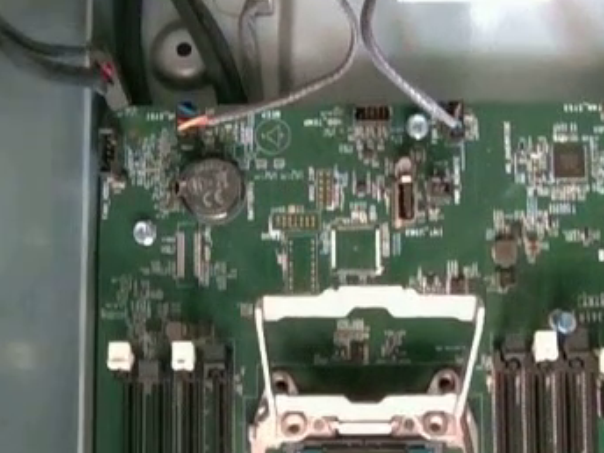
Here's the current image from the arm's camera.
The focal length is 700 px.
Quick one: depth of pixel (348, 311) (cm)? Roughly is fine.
Maybe 23 centimetres.
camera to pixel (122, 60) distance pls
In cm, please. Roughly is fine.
Depth: 25 centimetres.
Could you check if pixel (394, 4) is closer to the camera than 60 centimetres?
yes
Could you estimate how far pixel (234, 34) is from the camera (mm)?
Depth: 264 millimetres.
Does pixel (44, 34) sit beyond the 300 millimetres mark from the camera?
no
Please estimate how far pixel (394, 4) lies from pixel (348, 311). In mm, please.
My estimate is 116 millimetres.
